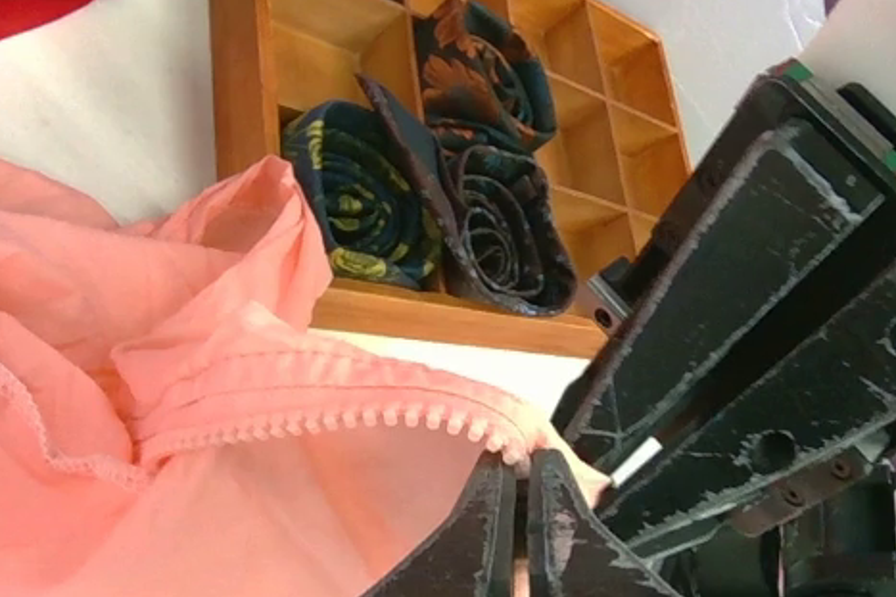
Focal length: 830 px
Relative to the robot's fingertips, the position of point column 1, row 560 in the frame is lower.
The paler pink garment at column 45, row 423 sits 0.148 m from the gripper's fingertips.
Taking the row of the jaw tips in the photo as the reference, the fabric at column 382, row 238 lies above it.
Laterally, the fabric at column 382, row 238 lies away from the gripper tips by 0.068 m left.
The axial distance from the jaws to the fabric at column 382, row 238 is 0.211 m.
